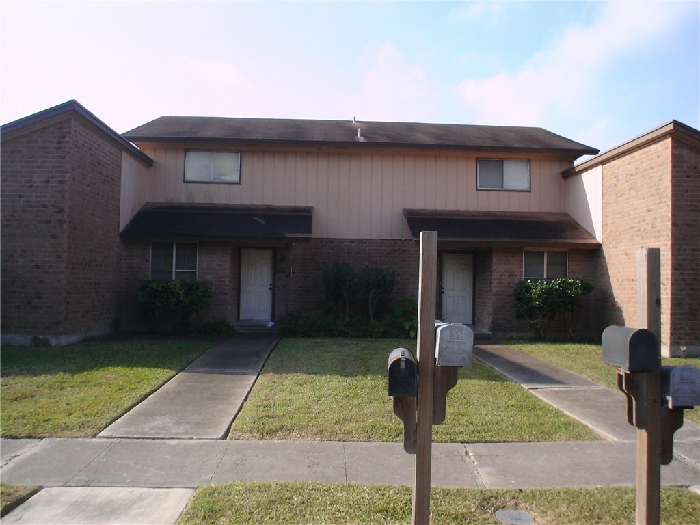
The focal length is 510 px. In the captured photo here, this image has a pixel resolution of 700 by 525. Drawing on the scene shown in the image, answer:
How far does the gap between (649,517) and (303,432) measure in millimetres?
3416

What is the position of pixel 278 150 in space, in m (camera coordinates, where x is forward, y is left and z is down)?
(14.91, 2.08, -3.28)

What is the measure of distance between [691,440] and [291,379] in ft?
17.2

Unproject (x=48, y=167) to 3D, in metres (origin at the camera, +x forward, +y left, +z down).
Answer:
(10.63, 6.28, -1.97)

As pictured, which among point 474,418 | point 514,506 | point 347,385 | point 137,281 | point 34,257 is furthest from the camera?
point 137,281

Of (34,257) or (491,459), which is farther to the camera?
(34,257)

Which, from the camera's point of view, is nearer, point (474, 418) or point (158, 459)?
point (158, 459)

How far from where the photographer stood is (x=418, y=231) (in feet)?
45.0

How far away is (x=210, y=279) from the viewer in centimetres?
1369

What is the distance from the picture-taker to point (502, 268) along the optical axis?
45.9ft

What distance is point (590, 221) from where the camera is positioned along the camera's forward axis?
1411 cm

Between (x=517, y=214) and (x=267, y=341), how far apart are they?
820 centimetres

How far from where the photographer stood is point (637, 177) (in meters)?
12.0

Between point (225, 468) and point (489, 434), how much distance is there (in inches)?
113

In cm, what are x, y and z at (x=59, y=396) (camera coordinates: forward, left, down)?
(677, 384, 177)

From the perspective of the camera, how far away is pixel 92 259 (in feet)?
38.6

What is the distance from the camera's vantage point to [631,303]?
12.2 m

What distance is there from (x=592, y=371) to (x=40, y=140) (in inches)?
464

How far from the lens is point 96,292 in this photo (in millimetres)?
12008

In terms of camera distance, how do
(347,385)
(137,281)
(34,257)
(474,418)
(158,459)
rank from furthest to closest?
(137,281), (34,257), (347,385), (474,418), (158,459)

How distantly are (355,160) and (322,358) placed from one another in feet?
23.7

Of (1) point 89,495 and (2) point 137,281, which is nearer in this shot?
(1) point 89,495

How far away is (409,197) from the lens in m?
15.0
